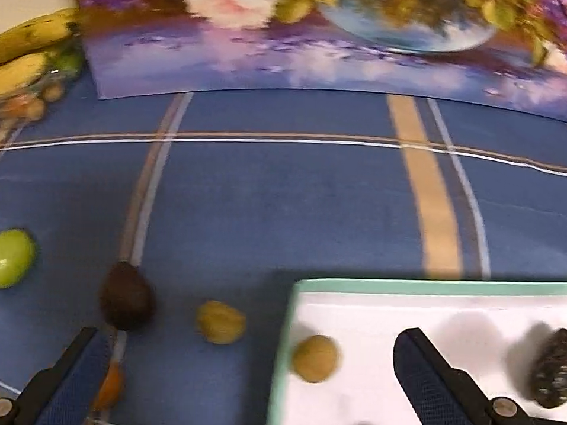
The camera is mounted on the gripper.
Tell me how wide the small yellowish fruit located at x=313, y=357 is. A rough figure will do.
1 inch
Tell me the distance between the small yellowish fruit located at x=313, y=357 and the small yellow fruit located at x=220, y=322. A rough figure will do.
2 inches
